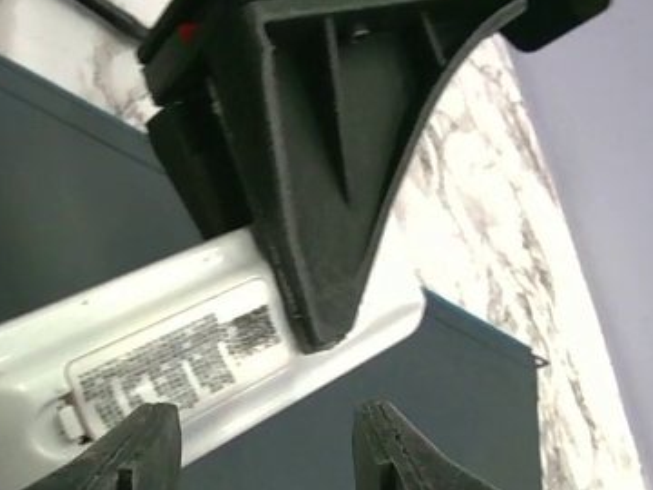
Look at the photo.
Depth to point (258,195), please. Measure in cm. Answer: 18 cm
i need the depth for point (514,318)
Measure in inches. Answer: 26 in
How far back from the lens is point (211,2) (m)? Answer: 0.18 m
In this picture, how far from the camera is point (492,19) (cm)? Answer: 21 cm
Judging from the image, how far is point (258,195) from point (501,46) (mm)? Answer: 763 mm
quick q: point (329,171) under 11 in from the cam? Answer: Yes
